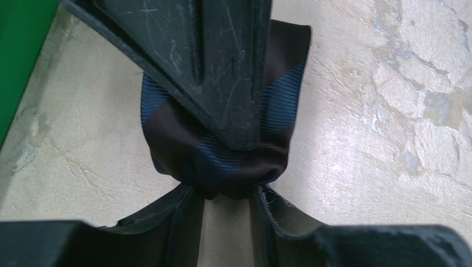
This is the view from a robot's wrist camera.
Operator: What is the lateral distance, with direction, from the gripper tips to the green compartment organizer at [26, 15]? Answer in a sentence.
Robot: For the fingers to line up with the green compartment organizer at [26, 15], the hand should shift 0.13 meters to the left.
Operator: Would the hand remain short of the green compartment organizer at [26, 15] following a 0.2 meters forward move along its axis?
Robot: No.
